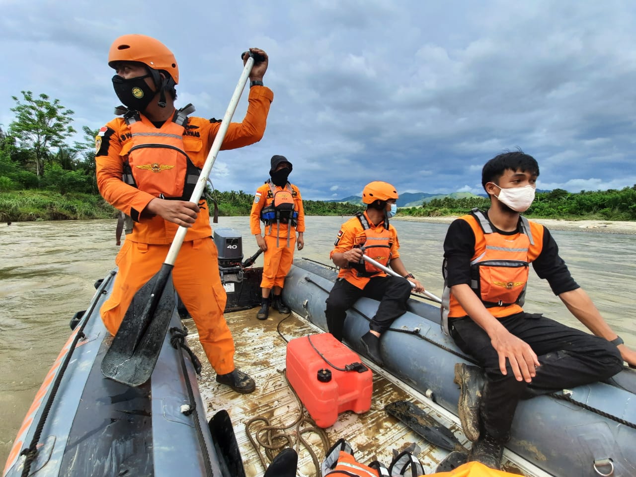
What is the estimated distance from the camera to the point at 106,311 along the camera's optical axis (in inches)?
64.2

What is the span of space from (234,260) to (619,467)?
139 inches

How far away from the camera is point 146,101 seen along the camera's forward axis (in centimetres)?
159

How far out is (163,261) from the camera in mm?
1689

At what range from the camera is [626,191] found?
30906 mm

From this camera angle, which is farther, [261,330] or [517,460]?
[261,330]

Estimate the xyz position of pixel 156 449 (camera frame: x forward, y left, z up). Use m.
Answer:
(1.03, 0.56, -0.74)

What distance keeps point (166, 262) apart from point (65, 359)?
2.27 feet

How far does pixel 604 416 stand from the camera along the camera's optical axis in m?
1.30

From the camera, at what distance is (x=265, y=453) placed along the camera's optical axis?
1664 millimetres

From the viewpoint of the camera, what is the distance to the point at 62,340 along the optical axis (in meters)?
3.76

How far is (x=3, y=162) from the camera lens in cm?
2405

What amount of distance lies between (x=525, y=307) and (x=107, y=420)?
20.3 ft

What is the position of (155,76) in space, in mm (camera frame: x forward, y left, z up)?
(1585, 868, 868)

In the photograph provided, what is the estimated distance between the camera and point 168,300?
1.59 m

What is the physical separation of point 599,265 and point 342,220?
3845cm

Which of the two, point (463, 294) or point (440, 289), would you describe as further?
point (440, 289)

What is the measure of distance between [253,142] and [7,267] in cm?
938

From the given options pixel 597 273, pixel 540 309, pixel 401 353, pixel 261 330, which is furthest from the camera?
pixel 597 273

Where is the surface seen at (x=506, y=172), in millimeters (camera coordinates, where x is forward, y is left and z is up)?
(1691, -1077, 379)

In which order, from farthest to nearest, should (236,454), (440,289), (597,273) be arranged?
(597,273) > (440,289) > (236,454)

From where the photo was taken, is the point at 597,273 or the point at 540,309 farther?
the point at 597,273

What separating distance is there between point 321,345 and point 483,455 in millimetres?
1061
